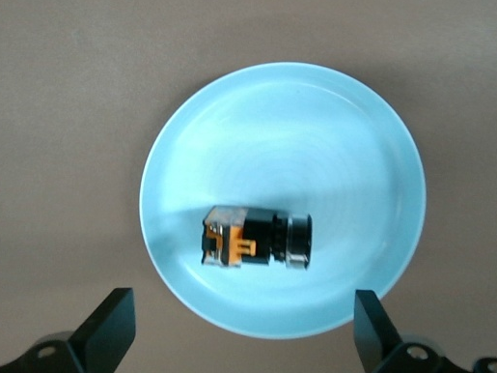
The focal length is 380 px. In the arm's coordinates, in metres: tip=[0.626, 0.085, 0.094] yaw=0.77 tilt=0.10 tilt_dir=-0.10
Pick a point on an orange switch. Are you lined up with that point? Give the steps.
Orange switch: pixel (256, 239)
Going straight down, the gripper lands at: (243, 254)
Error right in the picture ≈ 0.008 m
Error up in the picture ≈ 0.009 m
Picture right, in the arm's axes = (cos(yaw), sin(yaw)) = (cos(0.77), sin(0.77)) = (0.718, 0.696)
Picture up, in the arm's axes = (-sin(yaw), cos(yaw)) = (-0.696, 0.718)
Move = error right × picture right + error up × picture up = 0.008 × (0.718, 0.696) + 0.009 × (-0.696, 0.718) = (-0.001, 0.012) m
New position = tip + move = (0.626, 0.085) + (-0.001, 0.012) = (0.625, 0.097) m
Length of the move = √((-0.001)² + 0.012²) = 0.012 m
Lined up (within 0.02 m)? 0.012 < 0.02, so yes
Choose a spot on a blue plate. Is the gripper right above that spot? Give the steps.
Blue plate: pixel (284, 134)
Going straight down, the gripper lands at: (243, 254)
Error right in the picture ≈ 0.029 m
Error up in the picture ≈ 0.070 m
Picture right, in the arm's axes = (cos(yaw), sin(yaw)) = (cos(0.77), sin(0.77)) = (0.718, 0.696)
Picture up, in the arm's axes = (-sin(yaw), cos(yaw)) = (-0.696, 0.718)
Move = error right × picture right + error up × picture up = 0.029 × (0.718, 0.696) + 0.070 × (-0.696, 0.718) = (-0.028, 0.070) m
New position = tip + move = (0.626, 0.085) + (-0.028, 0.070) = (0.598, 0.155) m
Length of the move = √((-0.028)² + 0.070²) = 0.075 m
Lined up (within 0.02 m)? 0.075 ≥ 0.02, so no
